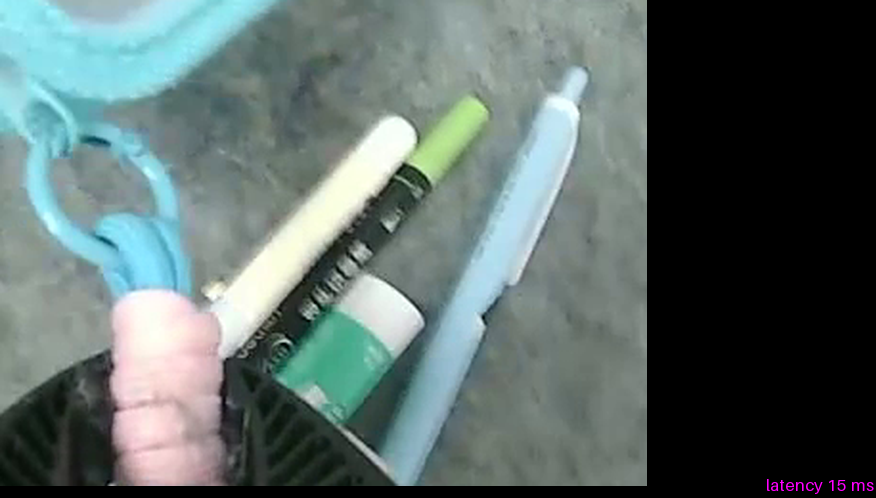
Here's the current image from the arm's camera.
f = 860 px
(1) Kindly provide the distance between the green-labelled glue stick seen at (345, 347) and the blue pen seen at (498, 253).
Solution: The distance of the green-labelled glue stick seen at (345, 347) from the blue pen seen at (498, 253) is about 5.2cm.
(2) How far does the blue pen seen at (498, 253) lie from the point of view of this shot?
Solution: The distance between the camera and the blue pen seen at (498, 253) comes out to 22.9cm.
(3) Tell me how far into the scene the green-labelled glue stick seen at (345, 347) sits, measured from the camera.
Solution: The green-labelled glue stick seen at (345, 347) sits 20.4cm from the camera.
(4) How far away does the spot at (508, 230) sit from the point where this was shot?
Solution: The depth of the spot at (508, 230) is 23.0cm.
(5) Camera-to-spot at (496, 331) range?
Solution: Measured from the camera, the spot at (496, 331) is 23.3cm away.
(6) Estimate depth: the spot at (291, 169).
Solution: From the viewpoint of this photo, the spot at (291, 169) is 22.0cm away.
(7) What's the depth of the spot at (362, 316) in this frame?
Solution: Measured from the camera, the spot at (362, 316) is 20.7cm away.
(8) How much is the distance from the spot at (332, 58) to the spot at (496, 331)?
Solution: Straight-line distance, the spot at (332, 58) to the spot at (496, 331): 8.4cm.
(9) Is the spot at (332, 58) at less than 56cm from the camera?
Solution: yep
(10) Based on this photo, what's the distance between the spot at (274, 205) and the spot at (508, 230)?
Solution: The spot at (508, 230) lies at a distance from the spot at (274, 205) of about 6.1cm.
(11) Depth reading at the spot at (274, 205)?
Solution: The estimated depth of the spot at (274, 205) from the camera is 21.8cm.
